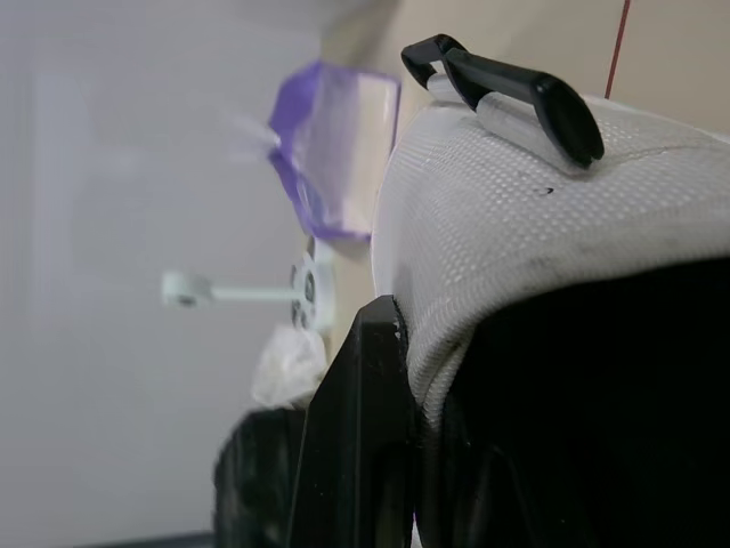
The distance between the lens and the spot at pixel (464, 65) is 7.8 centimeters.
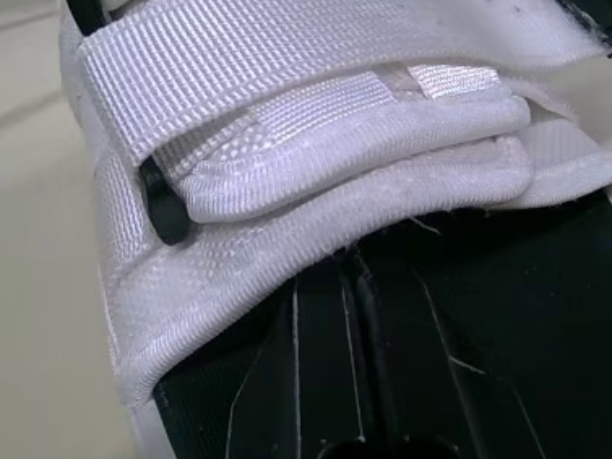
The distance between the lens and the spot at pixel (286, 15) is 9.3 centimeters.
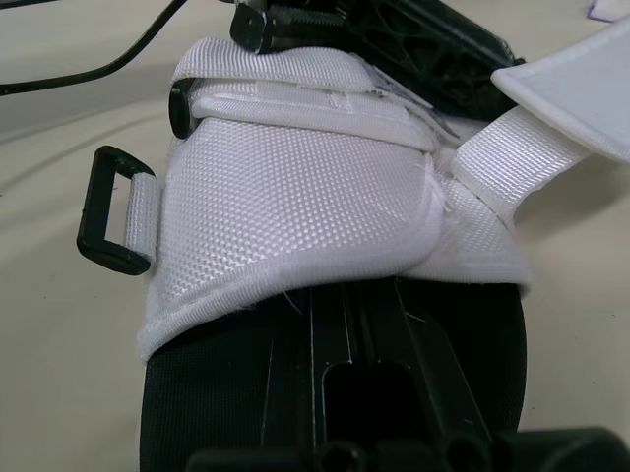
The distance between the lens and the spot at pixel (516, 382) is 9.0 centimeters.
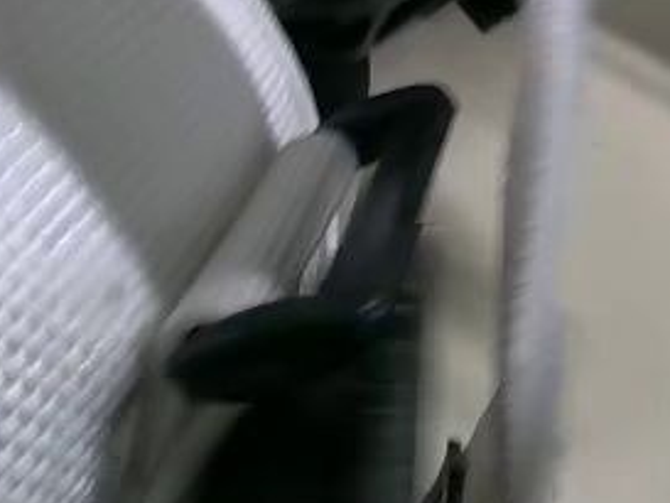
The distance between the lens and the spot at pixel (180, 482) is 7.1 centimeters.
